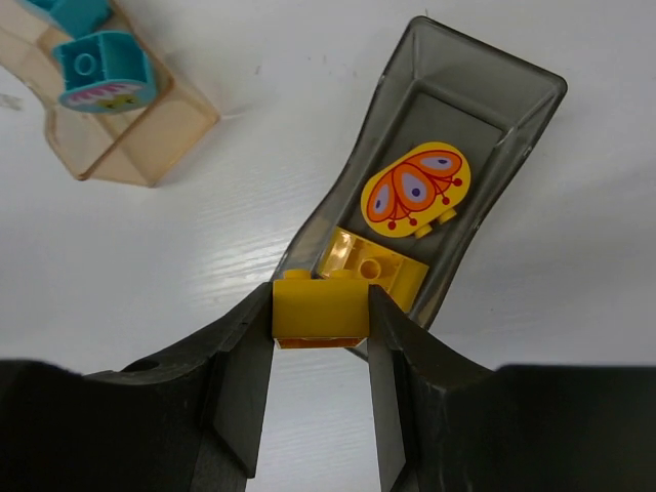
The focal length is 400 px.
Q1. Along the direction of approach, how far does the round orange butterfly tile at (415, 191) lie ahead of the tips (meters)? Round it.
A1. approximately 0.08 m

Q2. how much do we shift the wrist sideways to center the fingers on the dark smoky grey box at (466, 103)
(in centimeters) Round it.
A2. right: 9 cm

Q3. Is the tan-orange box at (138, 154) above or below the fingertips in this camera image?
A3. above

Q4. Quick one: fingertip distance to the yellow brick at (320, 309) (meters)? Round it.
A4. approximately 0.02 m

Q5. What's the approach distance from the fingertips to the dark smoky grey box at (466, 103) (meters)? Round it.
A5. approximately 0.14 m

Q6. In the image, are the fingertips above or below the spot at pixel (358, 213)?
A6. below

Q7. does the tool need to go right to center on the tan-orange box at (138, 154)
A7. no

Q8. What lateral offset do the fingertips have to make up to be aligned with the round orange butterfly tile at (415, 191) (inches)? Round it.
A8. right: 2 in

